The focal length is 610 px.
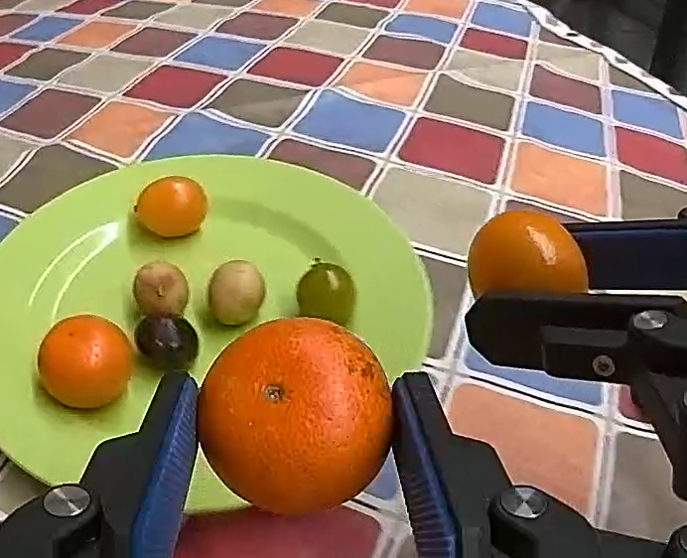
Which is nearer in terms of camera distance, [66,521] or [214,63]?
[66,521]

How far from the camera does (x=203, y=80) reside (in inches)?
18.45

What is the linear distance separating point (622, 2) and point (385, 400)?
1.78 m

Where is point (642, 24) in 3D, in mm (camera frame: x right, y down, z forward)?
(849, -685, 1448)

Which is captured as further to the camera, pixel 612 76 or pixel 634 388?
pixel 612 76

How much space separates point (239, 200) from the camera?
0.33 m

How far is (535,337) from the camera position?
0.13 metres

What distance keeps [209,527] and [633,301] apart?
0.17 metres

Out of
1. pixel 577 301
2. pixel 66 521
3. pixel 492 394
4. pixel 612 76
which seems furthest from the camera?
pixel 612 76

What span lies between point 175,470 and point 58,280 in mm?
220

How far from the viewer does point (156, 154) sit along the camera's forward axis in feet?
1.26

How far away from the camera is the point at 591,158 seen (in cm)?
41.2

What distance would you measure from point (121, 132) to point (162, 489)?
1.206ft

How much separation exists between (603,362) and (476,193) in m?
0.27

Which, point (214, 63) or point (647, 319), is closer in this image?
point (647, 319)

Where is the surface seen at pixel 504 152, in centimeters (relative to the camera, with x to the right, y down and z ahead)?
(11.3, -8.6, 40.8)

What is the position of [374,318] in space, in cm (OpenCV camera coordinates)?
(1.4, 1.8, 27.2)

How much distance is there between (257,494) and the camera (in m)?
0.11

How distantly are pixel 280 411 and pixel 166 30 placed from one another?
545 millimetres

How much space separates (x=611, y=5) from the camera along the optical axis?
5.058 ft

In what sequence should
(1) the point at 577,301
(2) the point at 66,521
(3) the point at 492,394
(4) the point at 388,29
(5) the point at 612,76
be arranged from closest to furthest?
(2) the point at 66,521 < (1) the point at 577,301 < (3) the point at 492,394 < (5) the point at 612,76 < (4) the point at 388,29

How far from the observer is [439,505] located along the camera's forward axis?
8.6cm

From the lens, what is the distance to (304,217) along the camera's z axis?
32.3cm
